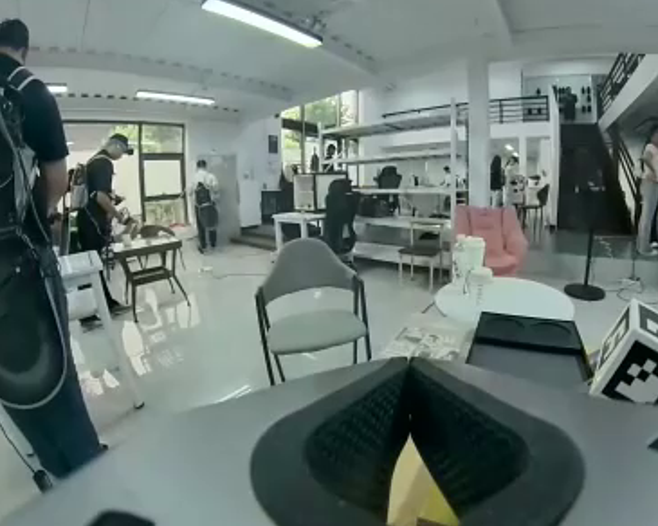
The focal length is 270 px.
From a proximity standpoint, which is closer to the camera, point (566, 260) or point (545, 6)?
point (545, 6)

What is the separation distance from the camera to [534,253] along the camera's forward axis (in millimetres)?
2501

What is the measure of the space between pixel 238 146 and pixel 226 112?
75.2 cm

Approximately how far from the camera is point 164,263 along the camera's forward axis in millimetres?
3036

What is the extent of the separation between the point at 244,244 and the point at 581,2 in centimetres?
618.4

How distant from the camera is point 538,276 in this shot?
250.7cm

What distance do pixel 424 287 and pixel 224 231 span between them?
440.5 centimetres

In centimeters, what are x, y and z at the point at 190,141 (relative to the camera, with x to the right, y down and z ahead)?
(-276.5, -221.1, 490.6)

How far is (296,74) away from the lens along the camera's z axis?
12.334 feet

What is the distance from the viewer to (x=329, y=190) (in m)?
2.898

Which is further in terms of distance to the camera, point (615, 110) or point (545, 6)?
point (615, 110)

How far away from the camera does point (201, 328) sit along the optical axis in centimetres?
240.0

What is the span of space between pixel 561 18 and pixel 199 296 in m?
4.877

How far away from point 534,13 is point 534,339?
317.4 centimetres

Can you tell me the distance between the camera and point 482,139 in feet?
8.491

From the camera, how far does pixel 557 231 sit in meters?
3.254

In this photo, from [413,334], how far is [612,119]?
6.846 meters

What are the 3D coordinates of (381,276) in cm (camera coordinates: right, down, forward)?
(60.6, 16.8, 319.9)

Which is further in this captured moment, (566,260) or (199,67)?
(199,67)

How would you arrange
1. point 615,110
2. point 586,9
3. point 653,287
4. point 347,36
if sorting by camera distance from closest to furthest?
point 586,9, point 653,287, point 347,36, point 615,110

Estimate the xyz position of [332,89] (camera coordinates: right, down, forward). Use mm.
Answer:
(-62, -2731, 3844)

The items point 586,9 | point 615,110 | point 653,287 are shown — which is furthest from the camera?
point 615,110

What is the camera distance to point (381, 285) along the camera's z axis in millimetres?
2944
